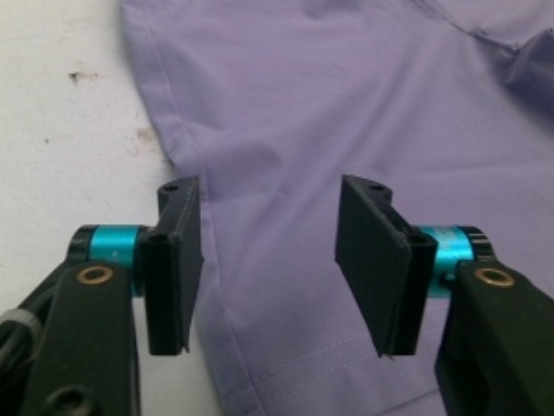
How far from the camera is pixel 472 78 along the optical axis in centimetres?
25.3

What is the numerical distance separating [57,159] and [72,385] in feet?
0.415

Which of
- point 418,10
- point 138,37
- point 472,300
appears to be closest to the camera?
point 472,300

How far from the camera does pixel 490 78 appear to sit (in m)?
0.257

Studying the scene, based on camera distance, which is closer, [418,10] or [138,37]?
[138,37]

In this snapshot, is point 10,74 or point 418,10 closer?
point 10,74

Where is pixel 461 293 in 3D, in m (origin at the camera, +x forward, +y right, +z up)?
(0.074, 0.032, -0.015)

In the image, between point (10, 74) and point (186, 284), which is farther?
point (10, 74)

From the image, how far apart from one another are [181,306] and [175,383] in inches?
1.83

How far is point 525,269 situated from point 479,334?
0.399 ft

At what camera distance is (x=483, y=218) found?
7.08 inches

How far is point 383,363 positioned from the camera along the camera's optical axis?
0.130 m

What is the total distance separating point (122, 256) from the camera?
0.248 ft

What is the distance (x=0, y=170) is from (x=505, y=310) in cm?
15.9

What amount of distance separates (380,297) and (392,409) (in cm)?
5.5

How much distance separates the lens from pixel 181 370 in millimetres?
113

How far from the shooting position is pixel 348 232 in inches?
4.13

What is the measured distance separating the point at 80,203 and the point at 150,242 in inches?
3.17

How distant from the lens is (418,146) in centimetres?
20.0

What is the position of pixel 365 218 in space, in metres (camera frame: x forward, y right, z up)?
(0.095, 0.020, -0.002)

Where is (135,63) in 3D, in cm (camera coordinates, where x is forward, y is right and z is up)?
(19.3, -7.1, 7.2)

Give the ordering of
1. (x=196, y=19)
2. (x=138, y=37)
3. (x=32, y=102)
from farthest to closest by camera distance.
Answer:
(x=196, y=19) → (x=138, y=37) → (x=32, y=102)

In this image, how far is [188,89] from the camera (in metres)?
0.189
